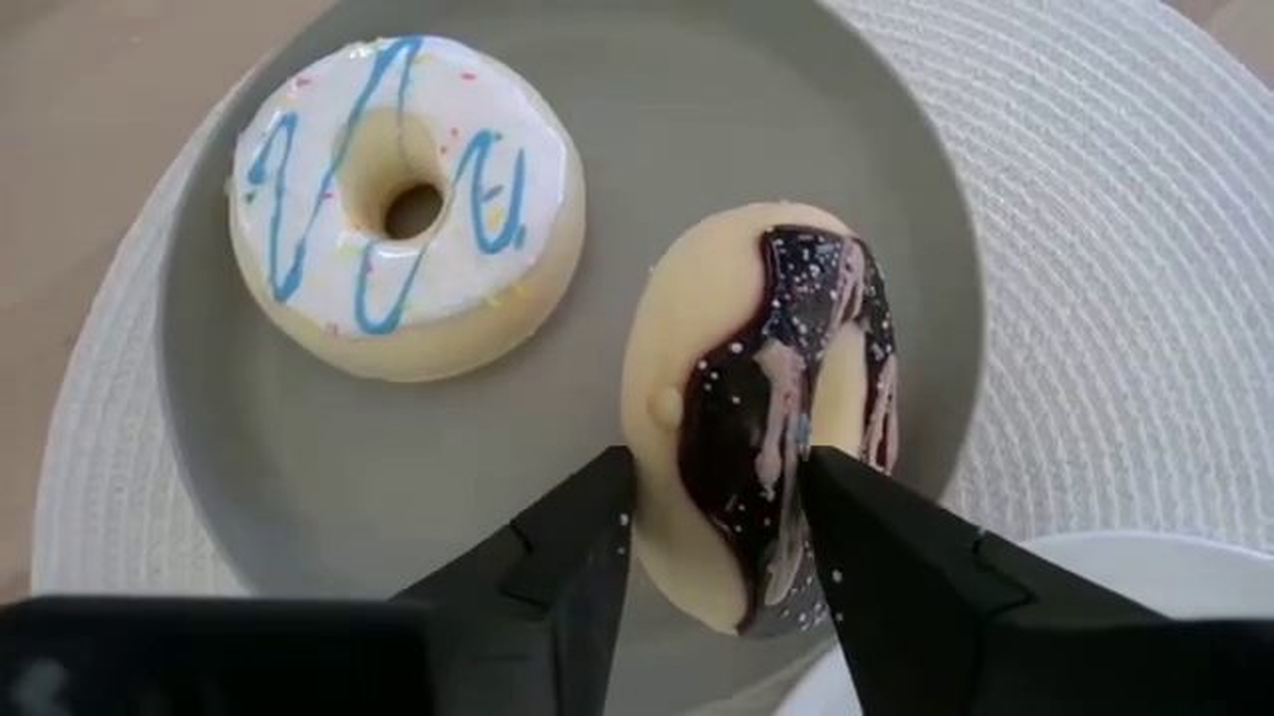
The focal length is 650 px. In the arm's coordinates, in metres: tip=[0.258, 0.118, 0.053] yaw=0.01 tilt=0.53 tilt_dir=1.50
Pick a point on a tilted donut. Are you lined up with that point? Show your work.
Tilted donut: pixel (767, 406)
Where the gripper would land: (702, 476)
Offset right in the picture ≈ 0.008 m
Offset up in the picture ≈ 0.010 m
Picture right, in the arm's axes = (cos(yaw), sin(yaw)) = (cos(0.01), sin(0.01)) = (1.000, 0.010)
Picture up, in the arm's axes = (-sin(yaw), cos(yaw)) = (-0.010, 1.000)
Move = offset right × picture right + offset up × picture up = 0.008 × (1.000, 0.010) + 0.010 × (-0.010, 1.000) = (0.008, 0.010) m
Target = tip + move = (0.258, 0.118) + (0.008, 0.010) = (0.266, 0.128) m
Distance to move = √(0.008² + 0.010²) = 0.013 m
Lined up (within 0.02 m)? 0.013 < 0.02, so yes
